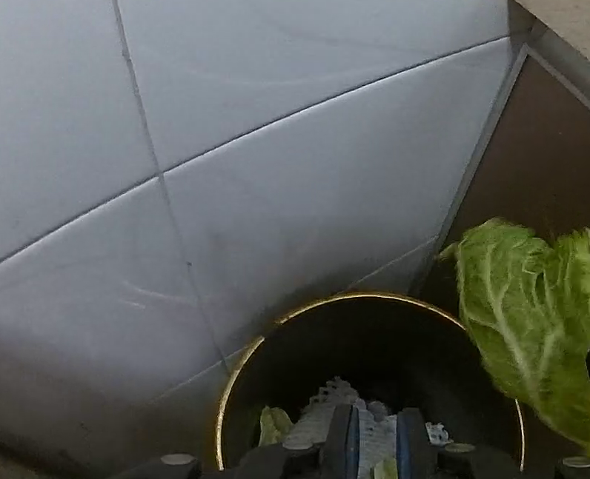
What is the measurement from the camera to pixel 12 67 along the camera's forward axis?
0.165 metres

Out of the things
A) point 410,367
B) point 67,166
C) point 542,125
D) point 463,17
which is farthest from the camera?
point 410,367

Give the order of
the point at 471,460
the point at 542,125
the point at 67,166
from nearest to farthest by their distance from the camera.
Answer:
the point at 471,460 < the point at 67,166 < the point at 542,125

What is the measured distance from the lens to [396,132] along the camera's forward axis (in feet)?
1.098

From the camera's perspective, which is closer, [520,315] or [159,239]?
[520,315]

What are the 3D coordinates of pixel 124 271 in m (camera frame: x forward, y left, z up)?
(0.290, 0.093, -0.016)

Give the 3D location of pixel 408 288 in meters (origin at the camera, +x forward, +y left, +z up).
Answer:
(0.580, -0.121, -0.052)

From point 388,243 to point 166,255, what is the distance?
220mm

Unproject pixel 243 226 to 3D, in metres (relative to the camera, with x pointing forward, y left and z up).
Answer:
(0.325, 0.030, 0.008)

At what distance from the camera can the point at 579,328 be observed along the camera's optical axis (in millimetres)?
156

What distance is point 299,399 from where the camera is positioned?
1.692 ft

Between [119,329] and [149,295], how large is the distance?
0.033 metres

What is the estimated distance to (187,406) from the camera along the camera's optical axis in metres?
0.489

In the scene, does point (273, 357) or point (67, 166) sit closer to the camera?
point (67, 166)

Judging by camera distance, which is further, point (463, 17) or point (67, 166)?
point (463, 17)

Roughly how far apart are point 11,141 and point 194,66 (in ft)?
0.255

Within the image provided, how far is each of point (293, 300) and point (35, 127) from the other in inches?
11.34

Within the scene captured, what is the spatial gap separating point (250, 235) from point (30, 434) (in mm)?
220

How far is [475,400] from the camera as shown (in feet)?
1.495

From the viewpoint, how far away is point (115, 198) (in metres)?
0.246

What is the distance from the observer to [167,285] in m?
0.326

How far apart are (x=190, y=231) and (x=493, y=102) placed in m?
0.225

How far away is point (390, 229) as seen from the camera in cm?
44.4
